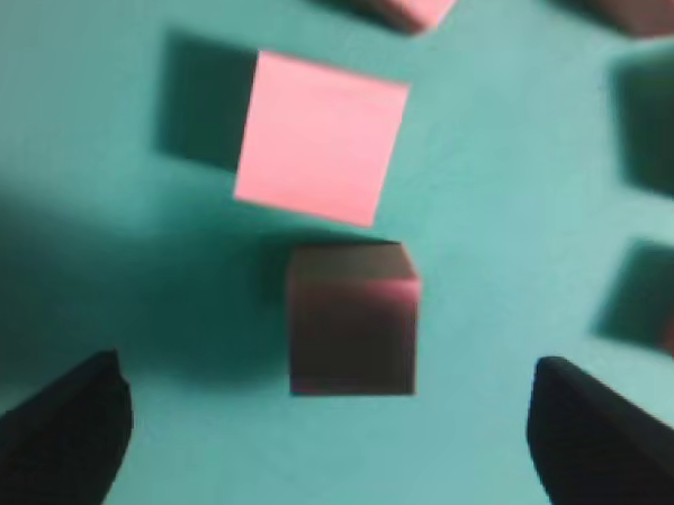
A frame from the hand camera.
- Find the depth of the green table @ x=140, y=204. Give it in inches.
= 5.6
- Estimate depth: the shadowed cube @ x=352, y=322. Give it in inches.
= 4.9
- From where the camera sits, does the brightly lit cube @ x=320, y=137 lie nearer than point x=43, y=74?
= yes
- how far away is point x=115, y=445 from the camera in this shot
Give it in inches.
= 4.4
- Which has more distance from the camera: point x=476, y=444 or point x=329, y=351?
= point x=476, y=444
- How far from the camera would you say point x=182, y=7 is? Give it in inches.
= 5.0
- distance from camera to point x=133, y=278? Give it in inches.
= 5.9
